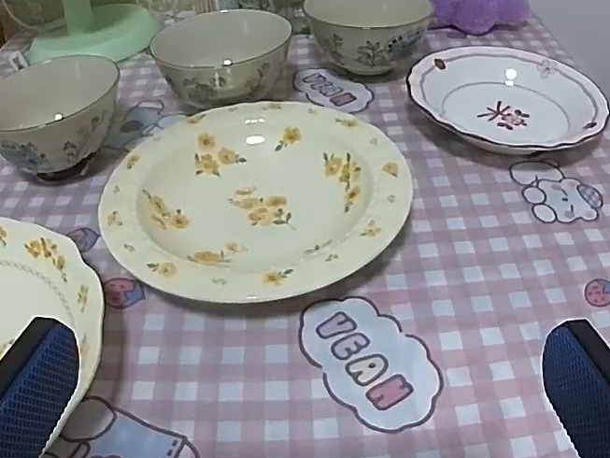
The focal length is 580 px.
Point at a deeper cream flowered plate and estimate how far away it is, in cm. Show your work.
Pixel: (255, 202)
Edges: (102, 228), (411, 177)
Apparent size = √((411 - 102)² + (228 - 177)²) = 313 px
Physical size ≈ 20.1 cm
Distance from the camera = focal length × physical size / apparent size = 580 × 20.1 / 313 = 37.2 cm
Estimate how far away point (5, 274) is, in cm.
33.5
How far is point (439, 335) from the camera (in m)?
0.31
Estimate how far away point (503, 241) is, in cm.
36.4
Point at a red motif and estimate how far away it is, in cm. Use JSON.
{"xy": [507, 114], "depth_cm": 48.2}
